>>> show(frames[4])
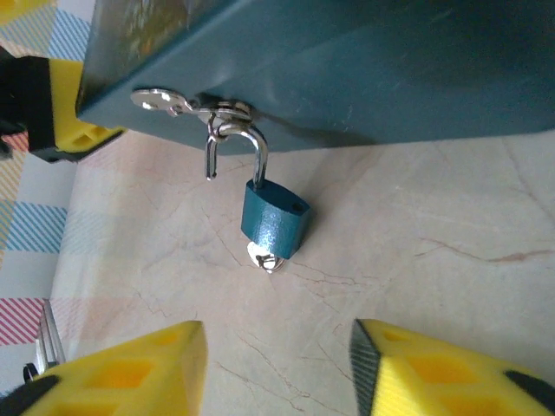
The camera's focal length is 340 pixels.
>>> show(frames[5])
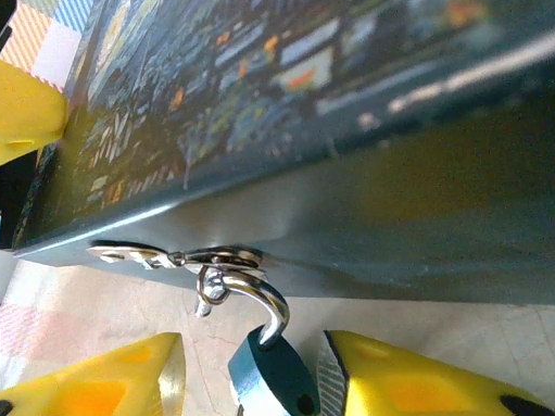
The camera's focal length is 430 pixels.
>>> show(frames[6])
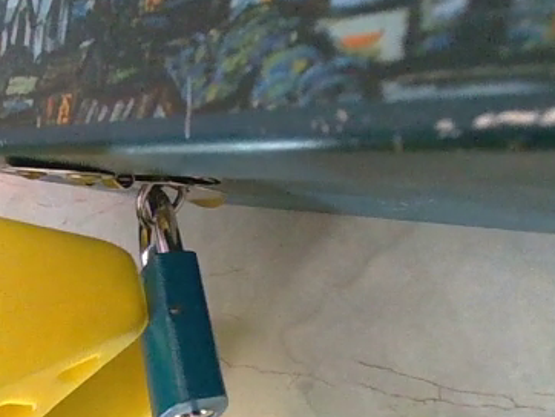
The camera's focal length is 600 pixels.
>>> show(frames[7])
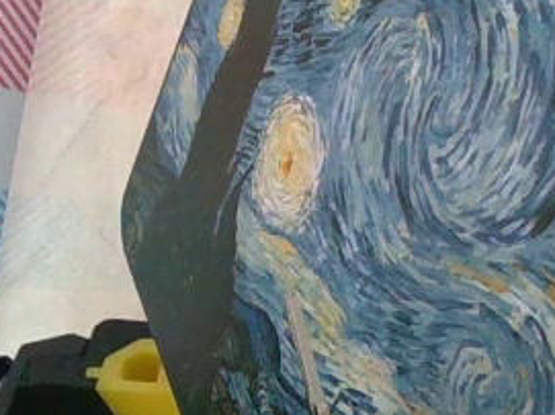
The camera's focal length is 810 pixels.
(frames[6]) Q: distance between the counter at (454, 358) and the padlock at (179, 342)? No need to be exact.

5 cm

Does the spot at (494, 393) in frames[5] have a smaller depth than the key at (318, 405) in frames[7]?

yes

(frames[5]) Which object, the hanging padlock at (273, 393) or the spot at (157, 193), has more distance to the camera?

the hanging padlock at (273, 393)

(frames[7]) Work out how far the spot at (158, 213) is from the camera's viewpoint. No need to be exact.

18 cm

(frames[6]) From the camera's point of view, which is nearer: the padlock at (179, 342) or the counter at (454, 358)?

the padlock

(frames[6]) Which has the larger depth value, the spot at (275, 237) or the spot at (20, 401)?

the spot at (275, 237)

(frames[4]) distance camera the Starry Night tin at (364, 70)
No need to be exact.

7 cm

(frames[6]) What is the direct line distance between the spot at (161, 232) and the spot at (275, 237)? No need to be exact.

5 cm

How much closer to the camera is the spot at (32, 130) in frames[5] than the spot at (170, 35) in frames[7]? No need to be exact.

28 cm

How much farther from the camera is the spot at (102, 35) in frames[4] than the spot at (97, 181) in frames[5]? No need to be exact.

5 cm

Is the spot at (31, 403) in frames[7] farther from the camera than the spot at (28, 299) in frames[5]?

no

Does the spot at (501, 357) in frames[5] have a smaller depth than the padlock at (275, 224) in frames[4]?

yes

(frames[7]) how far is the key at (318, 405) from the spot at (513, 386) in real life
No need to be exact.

3 cm

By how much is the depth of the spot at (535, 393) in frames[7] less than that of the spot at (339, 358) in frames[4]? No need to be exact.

3 cm

